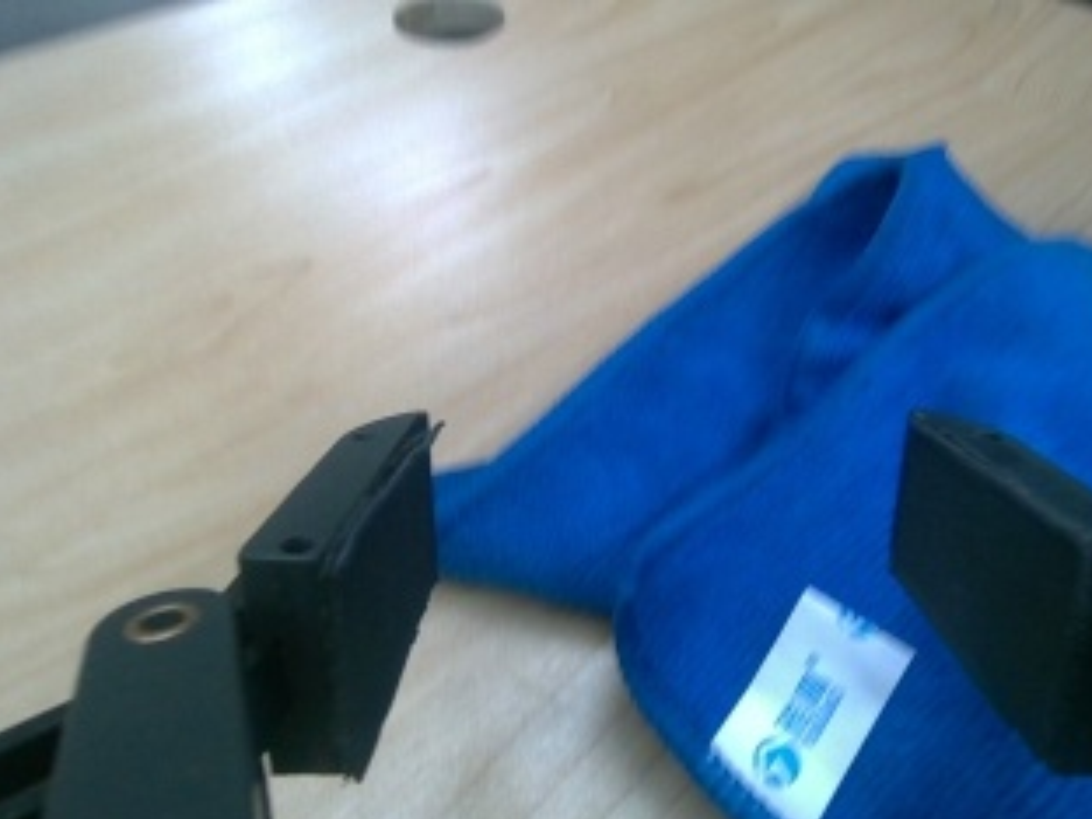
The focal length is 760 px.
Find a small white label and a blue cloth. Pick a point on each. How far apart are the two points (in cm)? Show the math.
Small white label: pixel (792, 733), depth ≈ 13.5 cm
Blue cloth: pixel (684, 498), depth ≈ 16.4 cm
Offset in the image plane ≈ 4.2 cm
Depth offset = 16.4 − 13.5 = 2.9 cm
Straight-line distance = √(offset in the image plane² + depth offset²) = √(4.2² + 2.9²) = 5.1 cm
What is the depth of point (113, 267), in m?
0.227
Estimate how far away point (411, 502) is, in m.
0.090
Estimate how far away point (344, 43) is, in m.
0.319
